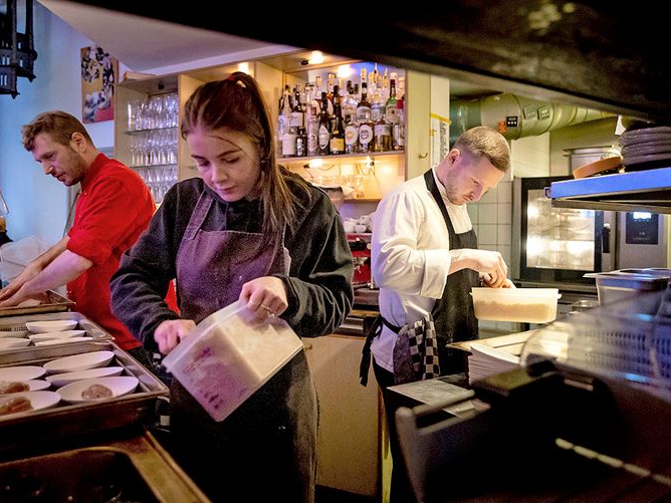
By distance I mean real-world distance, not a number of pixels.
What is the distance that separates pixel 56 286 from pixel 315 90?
93.1 inches

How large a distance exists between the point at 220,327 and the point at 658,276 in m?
1.18

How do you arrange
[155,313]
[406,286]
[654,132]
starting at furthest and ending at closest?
[406,286] > [155,313] > [654,132]

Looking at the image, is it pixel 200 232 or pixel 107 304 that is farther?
pixel 107 304

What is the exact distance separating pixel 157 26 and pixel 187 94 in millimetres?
556

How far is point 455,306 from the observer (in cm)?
225

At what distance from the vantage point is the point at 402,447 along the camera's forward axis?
55 cm

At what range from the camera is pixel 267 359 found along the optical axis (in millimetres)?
1146

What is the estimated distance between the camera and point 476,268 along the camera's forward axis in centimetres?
215

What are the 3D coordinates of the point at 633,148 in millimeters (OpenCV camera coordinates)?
(704, -244, 1280)

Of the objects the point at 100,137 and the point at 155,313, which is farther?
the point at 100,137

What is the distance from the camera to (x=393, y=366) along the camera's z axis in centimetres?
221

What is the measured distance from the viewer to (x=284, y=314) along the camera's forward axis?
1.38 meters

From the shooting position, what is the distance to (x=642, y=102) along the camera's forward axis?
72cm

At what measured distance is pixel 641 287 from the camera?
1365 mm

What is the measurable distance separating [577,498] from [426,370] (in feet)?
4.94

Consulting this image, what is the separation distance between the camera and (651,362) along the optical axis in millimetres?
512

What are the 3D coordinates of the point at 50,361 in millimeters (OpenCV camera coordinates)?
(-850, 330, 1666)

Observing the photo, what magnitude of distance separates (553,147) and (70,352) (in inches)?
220

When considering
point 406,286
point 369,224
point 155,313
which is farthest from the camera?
point 369,224

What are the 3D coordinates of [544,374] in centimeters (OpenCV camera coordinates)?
(21, 12, 53)

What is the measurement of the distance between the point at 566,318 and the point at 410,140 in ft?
9.98

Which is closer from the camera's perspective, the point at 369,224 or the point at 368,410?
the point at 368,410
